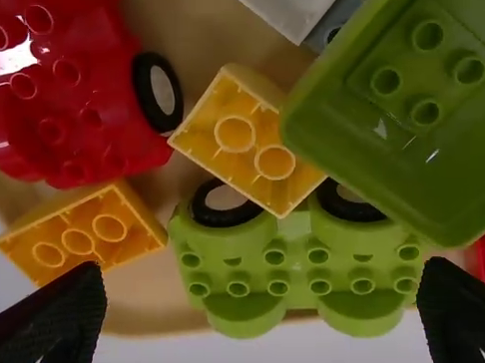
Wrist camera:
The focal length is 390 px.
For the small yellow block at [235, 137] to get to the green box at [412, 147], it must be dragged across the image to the right.
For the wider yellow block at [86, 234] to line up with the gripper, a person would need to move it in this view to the right.
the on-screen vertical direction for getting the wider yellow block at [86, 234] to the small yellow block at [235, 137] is up
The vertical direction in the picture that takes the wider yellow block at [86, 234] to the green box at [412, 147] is up.
